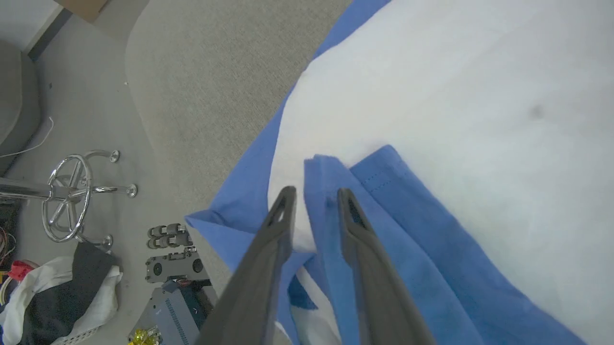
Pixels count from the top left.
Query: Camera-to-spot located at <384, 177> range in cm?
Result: About 13.1 cm.
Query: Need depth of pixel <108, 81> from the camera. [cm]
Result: About 116.2 cm.
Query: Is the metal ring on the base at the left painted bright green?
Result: No, the metal ring is a shiny silver colour.
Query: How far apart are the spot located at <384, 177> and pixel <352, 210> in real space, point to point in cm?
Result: About 4.9 cm.
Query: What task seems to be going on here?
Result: A robot gripper seems to be handling or folding a piece of cloth.
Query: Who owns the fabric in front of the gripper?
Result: Can't tell from the photo.
